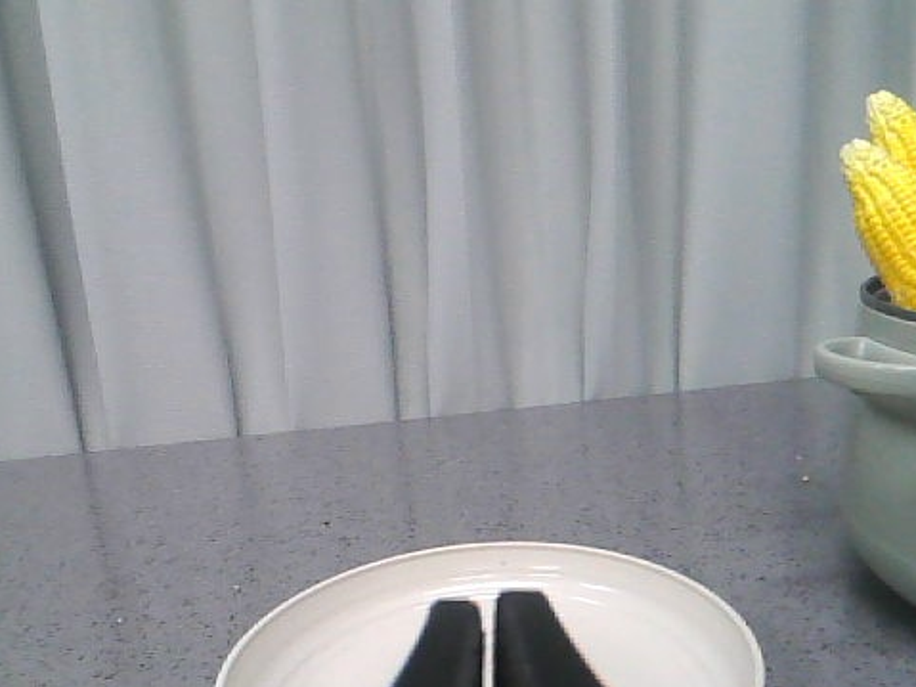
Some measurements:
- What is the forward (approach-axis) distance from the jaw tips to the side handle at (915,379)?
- ~21.1cm
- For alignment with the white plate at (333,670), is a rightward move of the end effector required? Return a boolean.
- false
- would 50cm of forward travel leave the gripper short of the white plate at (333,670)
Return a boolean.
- false
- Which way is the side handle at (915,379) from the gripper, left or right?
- right
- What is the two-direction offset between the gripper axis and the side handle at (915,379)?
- 15.5cm right and 3.8cm down
